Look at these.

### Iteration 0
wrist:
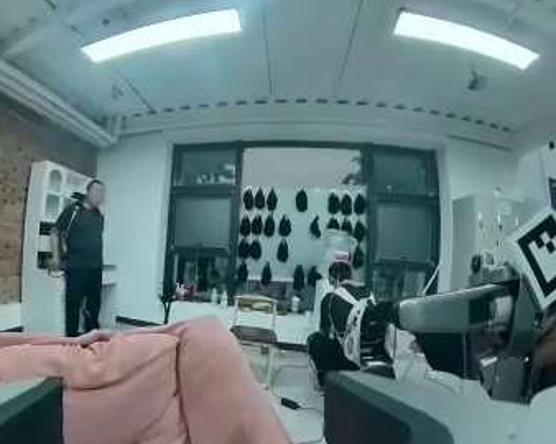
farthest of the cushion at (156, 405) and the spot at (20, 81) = spot at (20, 81)

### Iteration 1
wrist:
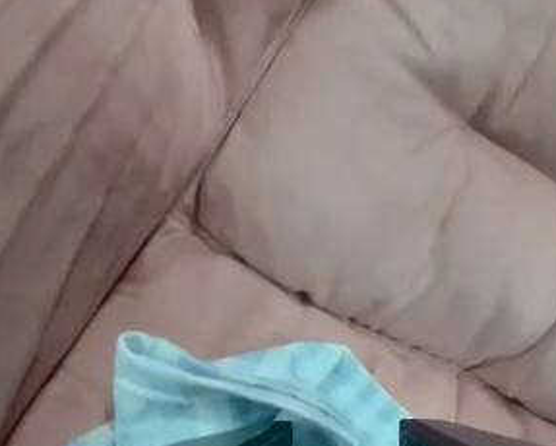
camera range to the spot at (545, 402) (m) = 0.12
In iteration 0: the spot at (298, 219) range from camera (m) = 3.26
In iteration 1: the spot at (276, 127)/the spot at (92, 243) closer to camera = spot at (92, 243)
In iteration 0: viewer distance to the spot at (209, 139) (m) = 3.29
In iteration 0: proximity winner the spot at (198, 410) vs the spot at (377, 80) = spot at (198, 410)
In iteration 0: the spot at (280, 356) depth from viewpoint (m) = 2.45
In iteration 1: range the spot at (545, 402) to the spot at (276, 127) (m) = 0.25
